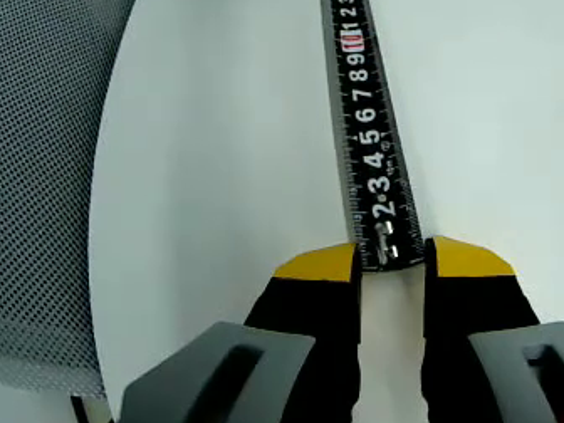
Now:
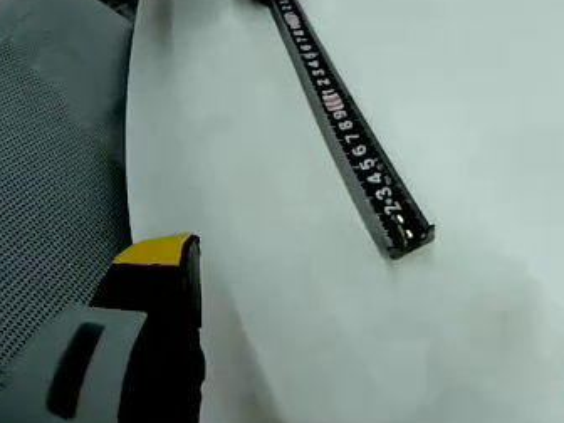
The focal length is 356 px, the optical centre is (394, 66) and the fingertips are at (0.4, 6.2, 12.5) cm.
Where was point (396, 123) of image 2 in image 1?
[420, 78]
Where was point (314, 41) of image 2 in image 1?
out of view
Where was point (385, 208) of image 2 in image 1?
[373, 207]
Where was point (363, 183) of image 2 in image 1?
[356, 164]
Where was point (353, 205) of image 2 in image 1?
[338, 182]
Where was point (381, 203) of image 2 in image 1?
[371, 199]
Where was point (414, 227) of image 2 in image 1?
[403, 246]
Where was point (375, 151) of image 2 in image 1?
[385, 123]
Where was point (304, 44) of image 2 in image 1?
out of view
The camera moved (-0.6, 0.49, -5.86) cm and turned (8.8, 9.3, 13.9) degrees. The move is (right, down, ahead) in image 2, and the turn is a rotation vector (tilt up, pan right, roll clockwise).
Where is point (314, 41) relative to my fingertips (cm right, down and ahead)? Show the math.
Same point in image 1: out of view, so can't triangulate
Depth ≈ 26.6 cm
Right of the camera = (x - centre x) × depth / focal length = (314 - 394) × 26.6 / 356 = -6.0 cm
Down from the camera = (y - centre y) × depth / focal length = (41 - 66) × 26.6 / 356 = -1.9 cm
From the fingertips = (right, down, depth) - fingertips = (-6.0, -1.9, 26.6) - (0.4, 6.2, 12.5) = (-6.4, -8.1, 14.1) cm
Between the fingers? no
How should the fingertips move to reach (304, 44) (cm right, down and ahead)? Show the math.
Same point in image 1: out of view, so can't triangulate
Depth ≈ 26.6 cm
Right of the camera = (x - centre x) × depth / focal length = (304 - 394) × 26.6 / 356 = -6.7 cm
Down from the camera = (y - centre y) × depth / focal length = (44 - 66) × 26.6 / 356 = -1.6 cm
From the fingertips = (right, down, depth) - fingertips = (-6.7, -1.6, 26.6) - (0.4, 6.2, 12.5) = (-7.1, -7.8, 14.1) cm
Between the fingers? no
